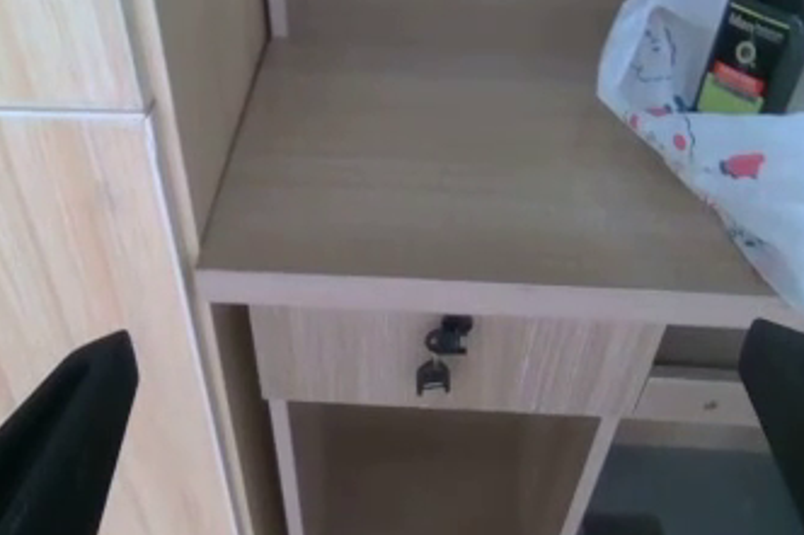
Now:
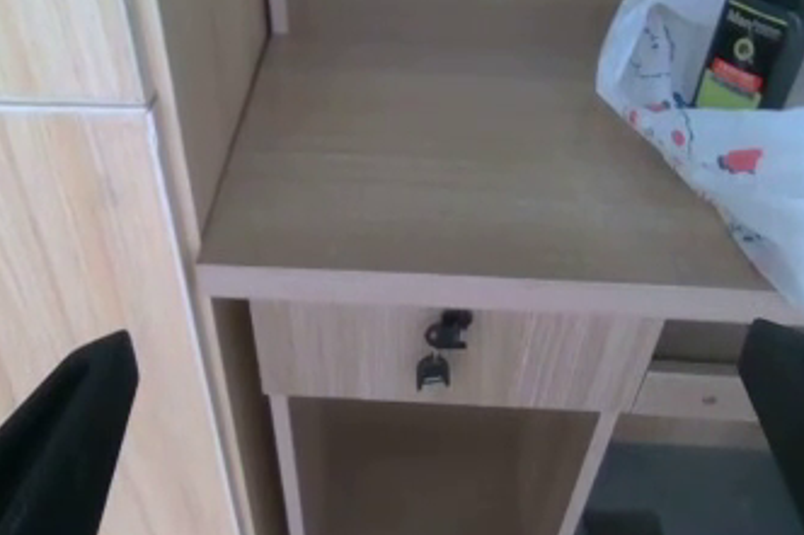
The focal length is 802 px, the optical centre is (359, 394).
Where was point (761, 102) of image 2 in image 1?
[763, 107]
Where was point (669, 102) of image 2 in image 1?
[670, 106]
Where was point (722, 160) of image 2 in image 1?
[724, 165]
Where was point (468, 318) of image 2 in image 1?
[468, 323]
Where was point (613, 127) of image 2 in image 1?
[614, 131]
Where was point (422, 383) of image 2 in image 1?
[422, 389]
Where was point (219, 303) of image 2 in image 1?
[218, 309]
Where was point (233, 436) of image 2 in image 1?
[233, 441]
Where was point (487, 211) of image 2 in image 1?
[488, 216]
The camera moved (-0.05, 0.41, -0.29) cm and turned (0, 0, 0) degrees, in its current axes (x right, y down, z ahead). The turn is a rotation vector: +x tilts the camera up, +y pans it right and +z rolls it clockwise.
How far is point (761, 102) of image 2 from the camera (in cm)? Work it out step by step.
In image 1: (763, 107)
Lens distortion: small
Without the rotation = (763, 107) rotated by (0, 0, 0) degrees = (763, 107)
Disparity in y = 107 - 102 = 5 px, too small to triangulate
Estimated depth ≈ 59.2 cm
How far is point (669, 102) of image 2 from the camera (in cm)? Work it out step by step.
In image 1: (670, 106)
Lens distortion: small
Without the rotation = (670, 106) rotated by (0, 0, 0) degrees = (670, 106)
Disparity in y = 106 - 102 = 4 px, too small to triangulate
Estimated depth ≈ 59.7 cm
